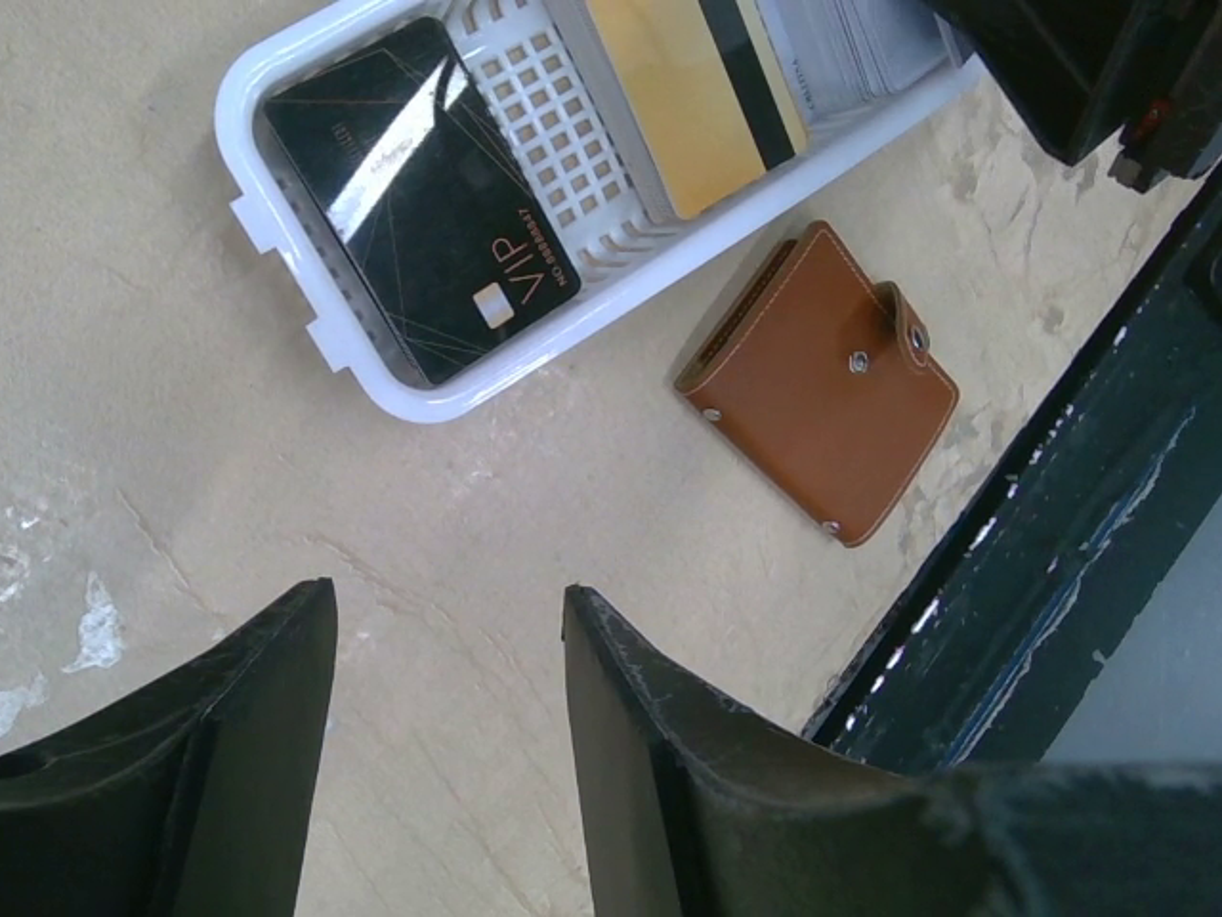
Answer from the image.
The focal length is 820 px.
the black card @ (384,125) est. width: 0.053 meters
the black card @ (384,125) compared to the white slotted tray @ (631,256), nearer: the black card
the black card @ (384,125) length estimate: 0.084 meters
